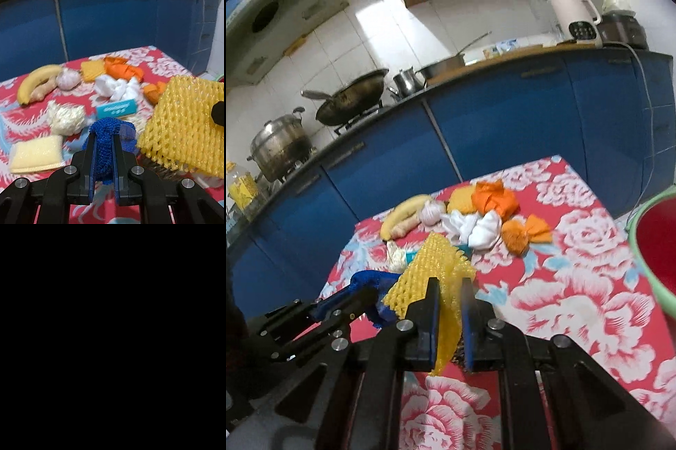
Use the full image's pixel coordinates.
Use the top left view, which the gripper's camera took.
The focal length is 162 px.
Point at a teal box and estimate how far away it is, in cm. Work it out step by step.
Pixel: (117, 109)
Edges: (96, 113), (137, 105)
Apparent span = √((137 − 96)² + (113 − 105)²) = 42 px
Physical span ≈ 5.1 cm
Distance = focal length × physical span ÷ apparent span = 162 × 5.1 ÷ 42 = 19.7 cm
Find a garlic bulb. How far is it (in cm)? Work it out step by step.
Pixel: (67, 82)
Edges: (56, 76), (80, 83)
Apparent span = √((80 − 56)² + (83 − 76)²) = 25 px
Physical span ≈ 5.3 cm
Distance = focal length × physical span ÷ apparent span = 162 × 5.3 ÷ 25 = 34.3 cm
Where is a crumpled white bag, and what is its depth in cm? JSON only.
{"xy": [65, 119], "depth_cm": 22.2}
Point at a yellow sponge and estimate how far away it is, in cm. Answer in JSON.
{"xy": [36, 156], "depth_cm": 20.1}
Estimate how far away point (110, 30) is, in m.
0.625
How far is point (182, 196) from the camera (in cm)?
5.8
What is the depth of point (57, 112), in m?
0.231
